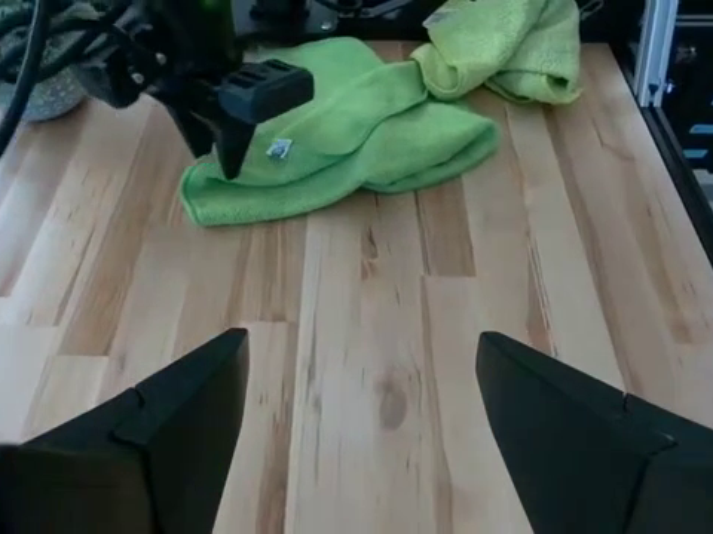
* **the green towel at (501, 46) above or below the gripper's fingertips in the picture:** Above.
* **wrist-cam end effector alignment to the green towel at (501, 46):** 5.8in to the right, 4.0in up.
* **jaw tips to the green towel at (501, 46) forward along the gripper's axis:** 15.4in.
